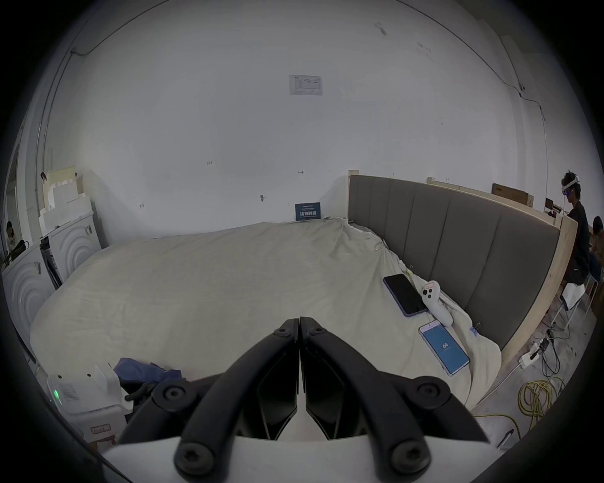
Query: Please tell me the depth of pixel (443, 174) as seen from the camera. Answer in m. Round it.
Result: Maybe 1.28 m.
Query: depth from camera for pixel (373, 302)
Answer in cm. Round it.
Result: 45 cm from the camera.
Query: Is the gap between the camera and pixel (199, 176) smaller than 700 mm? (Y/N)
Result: N
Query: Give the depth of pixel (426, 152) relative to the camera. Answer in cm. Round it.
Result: Close to 118 cm.
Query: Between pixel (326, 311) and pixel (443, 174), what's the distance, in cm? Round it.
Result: It comes to 175 cm.
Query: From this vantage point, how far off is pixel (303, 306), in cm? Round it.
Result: About 46 cm.
